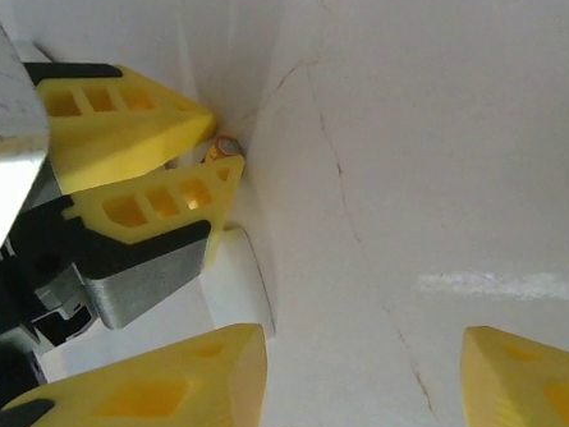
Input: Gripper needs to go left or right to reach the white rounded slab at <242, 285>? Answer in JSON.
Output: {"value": "left"}
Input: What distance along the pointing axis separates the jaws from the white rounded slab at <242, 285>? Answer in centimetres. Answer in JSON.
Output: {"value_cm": 8.6}
